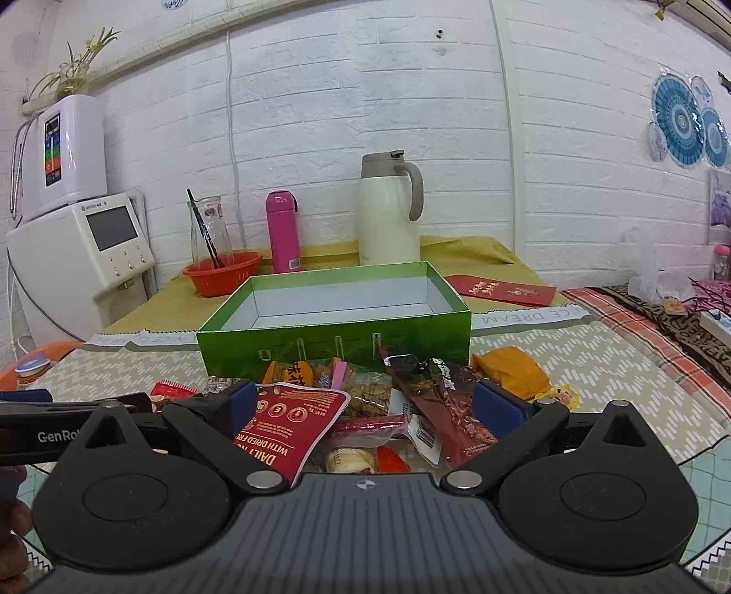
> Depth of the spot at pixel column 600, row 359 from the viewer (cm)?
Roughly 32.5 centimetres from the viewpoint.
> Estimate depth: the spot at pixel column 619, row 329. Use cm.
Roughly 54.4 centimetres.
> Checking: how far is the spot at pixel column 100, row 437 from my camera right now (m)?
Maybe 0.061 metres.
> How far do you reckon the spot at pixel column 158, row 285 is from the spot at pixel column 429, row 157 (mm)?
805 millimetres or so.
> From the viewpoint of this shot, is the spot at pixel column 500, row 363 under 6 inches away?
no
